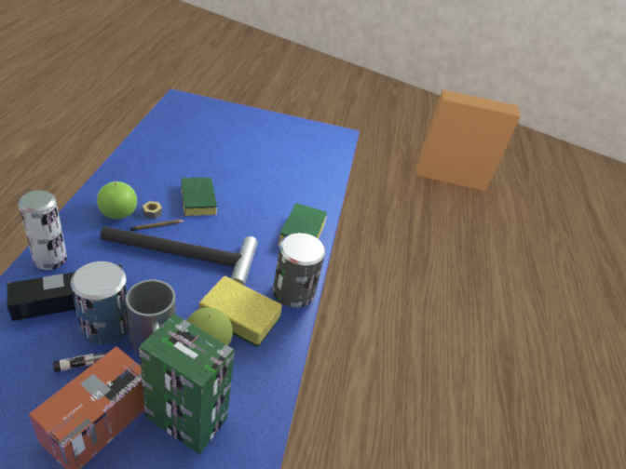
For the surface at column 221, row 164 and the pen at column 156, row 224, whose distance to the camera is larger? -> Comparing how far the surface at column 221, row 164 and the pen at column 156, row 224 are from the camera, the farther is the surface at column 221, row 164.
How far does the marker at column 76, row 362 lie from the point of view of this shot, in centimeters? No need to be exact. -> Along the camera's viewing axis, the marker at column 76, row 362 is 73 cm out.
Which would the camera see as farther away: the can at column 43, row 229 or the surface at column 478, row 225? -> Of the can at column 43, row 229 and the surface at column 478, row 225, the camera is farther from the surface at column 478, row 225.
